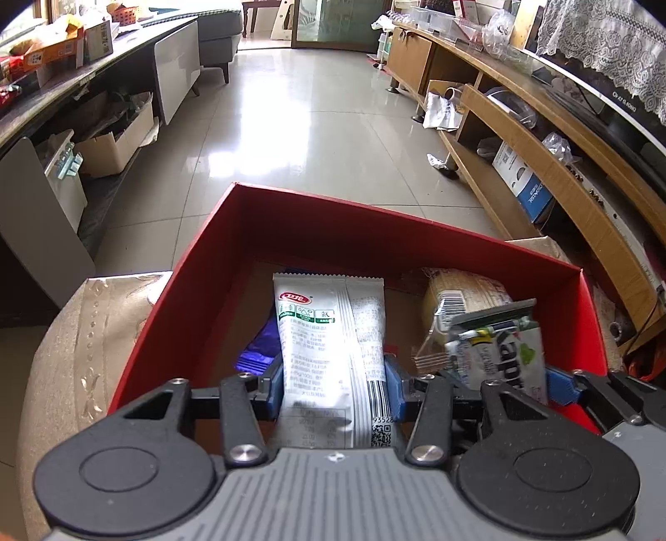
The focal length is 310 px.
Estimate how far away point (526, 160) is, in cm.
49.0
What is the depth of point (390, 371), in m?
0.131
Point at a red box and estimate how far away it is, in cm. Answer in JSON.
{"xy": [200, 266], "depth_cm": 17.2}
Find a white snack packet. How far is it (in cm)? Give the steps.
Pixel: (328, 345)
Edge pixels: (283, 361), (383, 360)
Span in the image = sqrt((383 - 283)^2 + (361 - 360)^2) = 100 px
True span ≈ 4.7 cm
Distance from the camera = focal length * true span / span in the image = 310 * 4.7 / 100 = 14.6 cm
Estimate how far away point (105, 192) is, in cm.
48.3
